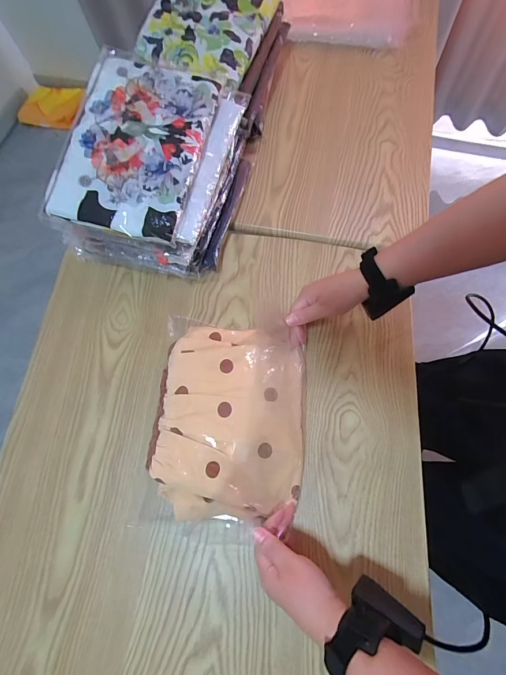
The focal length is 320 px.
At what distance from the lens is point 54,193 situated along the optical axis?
0.445 m

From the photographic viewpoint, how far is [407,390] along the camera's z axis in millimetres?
477

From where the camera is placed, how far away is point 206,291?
0.542 meters

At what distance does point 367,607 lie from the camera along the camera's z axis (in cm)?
32.4

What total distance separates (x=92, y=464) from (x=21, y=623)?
196 millimetres

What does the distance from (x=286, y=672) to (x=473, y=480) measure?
31.1 cm

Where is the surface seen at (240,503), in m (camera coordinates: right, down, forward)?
(-0.015, 0.208, 0.403)

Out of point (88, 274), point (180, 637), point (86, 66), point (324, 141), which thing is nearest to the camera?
point (180, 637)

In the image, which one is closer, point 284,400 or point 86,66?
point 284,400

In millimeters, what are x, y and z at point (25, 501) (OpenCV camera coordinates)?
(-315, 227, 450)

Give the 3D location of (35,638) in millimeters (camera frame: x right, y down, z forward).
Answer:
(-266, 369, 398)

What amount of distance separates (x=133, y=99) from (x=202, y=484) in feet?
1.753

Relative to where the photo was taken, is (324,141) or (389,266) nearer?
(389,266)

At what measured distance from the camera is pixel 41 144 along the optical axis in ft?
5.245

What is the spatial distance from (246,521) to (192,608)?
11.9 centimetres

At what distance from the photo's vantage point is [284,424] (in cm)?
41.9

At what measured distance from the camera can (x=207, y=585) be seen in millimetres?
404

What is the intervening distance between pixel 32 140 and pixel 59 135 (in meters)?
0.143

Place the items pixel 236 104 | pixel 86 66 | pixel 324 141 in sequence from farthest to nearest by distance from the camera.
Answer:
pixel 86 66, pixel 324 141, pixel 236 104

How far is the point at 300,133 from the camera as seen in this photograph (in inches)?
25.30

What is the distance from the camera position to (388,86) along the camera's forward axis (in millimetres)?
674

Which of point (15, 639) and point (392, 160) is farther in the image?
point (392, 160)

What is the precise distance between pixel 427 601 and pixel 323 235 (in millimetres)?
537
